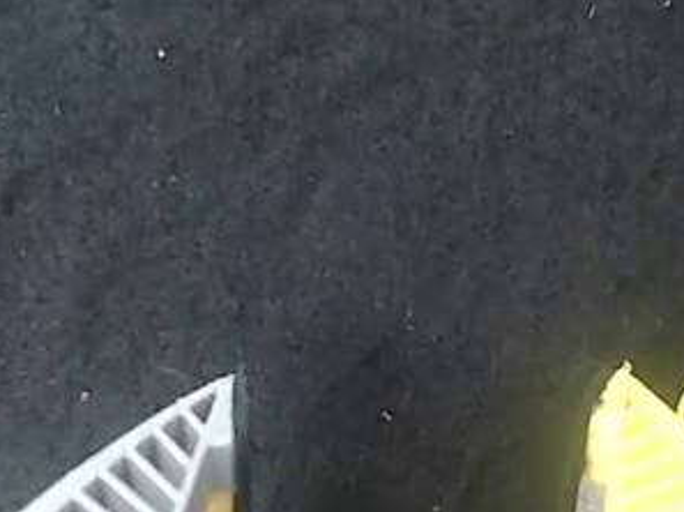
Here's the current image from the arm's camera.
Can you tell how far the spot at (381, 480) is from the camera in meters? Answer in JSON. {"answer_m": 0.140}
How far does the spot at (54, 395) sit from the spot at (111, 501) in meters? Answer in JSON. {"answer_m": 0.042}
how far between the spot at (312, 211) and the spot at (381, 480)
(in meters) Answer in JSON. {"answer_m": 0.038}
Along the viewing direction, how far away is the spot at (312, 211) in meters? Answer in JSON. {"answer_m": 0.147}
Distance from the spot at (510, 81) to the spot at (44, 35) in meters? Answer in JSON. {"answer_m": 0.067}
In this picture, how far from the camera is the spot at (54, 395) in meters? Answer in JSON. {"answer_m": 0.143}
